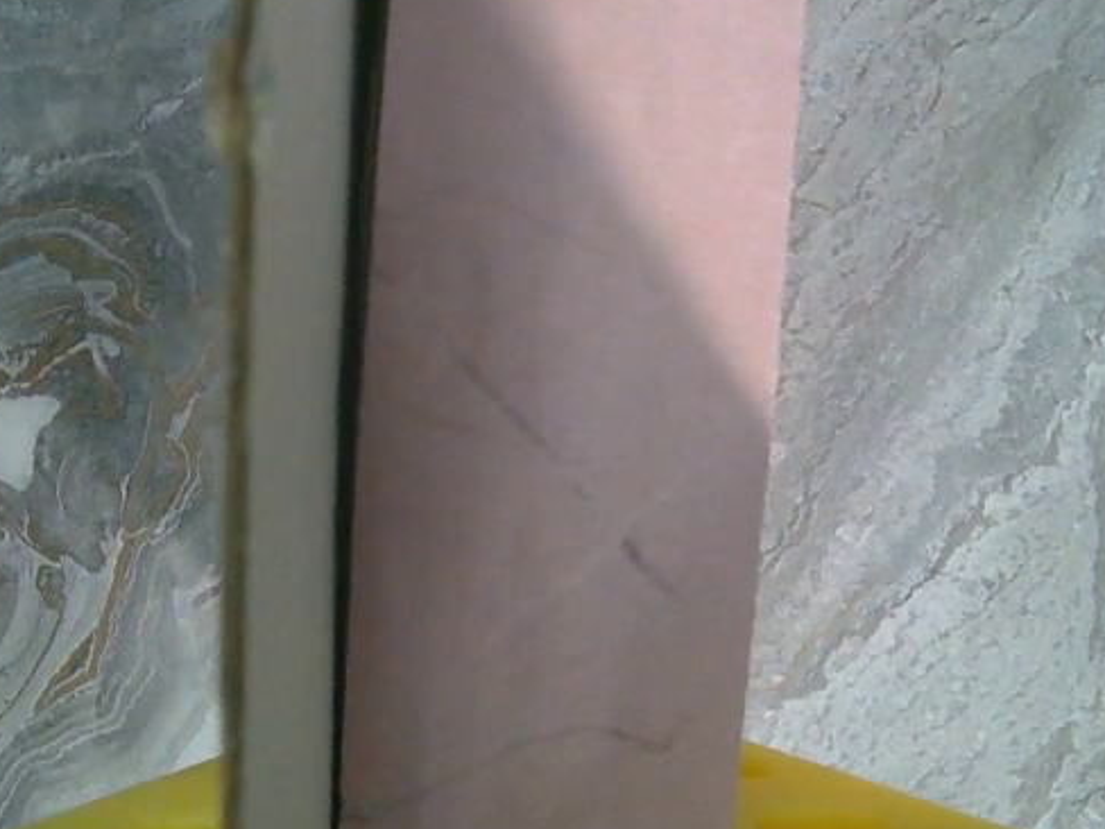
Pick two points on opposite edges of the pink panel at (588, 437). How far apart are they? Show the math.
Physical size ~ 2.9 cm
Edges: (360, 420), (766, 452)
Size in pixels = sqrt((766 - 360)**2 + (452 - 420)**2) = 407 px
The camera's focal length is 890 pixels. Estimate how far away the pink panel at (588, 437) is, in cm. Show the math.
Depth = focal length * physical size / size in pixels = 890 * 2.9 / 407 = 6.3 cm
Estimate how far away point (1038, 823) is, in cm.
19.7
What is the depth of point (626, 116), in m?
0.063
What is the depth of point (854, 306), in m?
0.190
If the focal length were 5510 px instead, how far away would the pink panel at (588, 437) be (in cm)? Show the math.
Depth = focal length * physical size / size in pixels = 5510 * 2.9 / 407 = 39.3 cm
